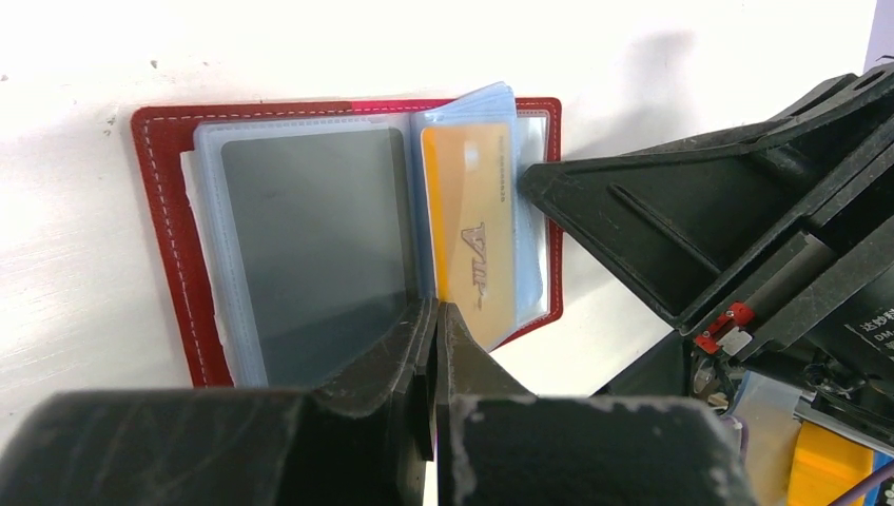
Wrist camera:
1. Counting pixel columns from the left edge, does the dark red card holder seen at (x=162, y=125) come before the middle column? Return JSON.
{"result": "yes"}
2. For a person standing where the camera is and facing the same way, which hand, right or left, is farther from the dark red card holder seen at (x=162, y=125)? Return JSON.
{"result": "right"}
